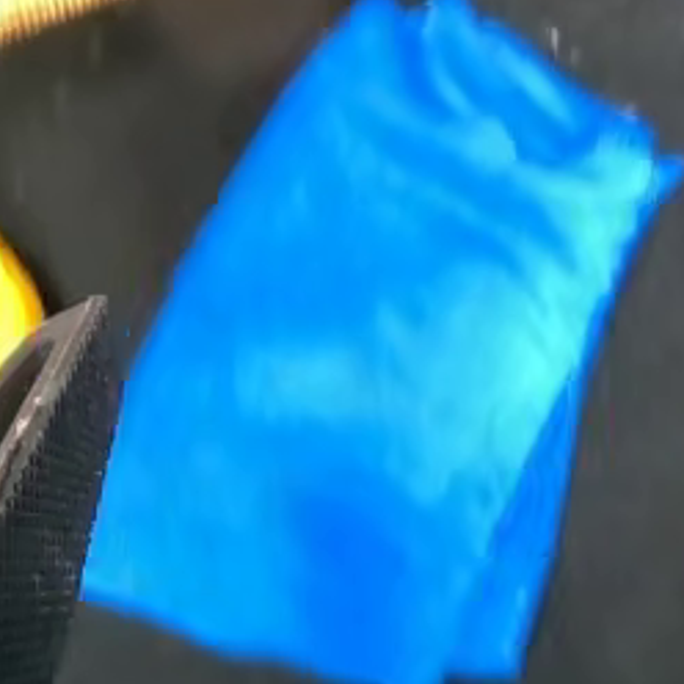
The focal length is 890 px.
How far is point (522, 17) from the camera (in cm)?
29.4
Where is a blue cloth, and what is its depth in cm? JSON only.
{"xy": [343, 461], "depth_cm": 23.4}
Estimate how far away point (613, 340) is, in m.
0.281
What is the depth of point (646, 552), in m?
0.271
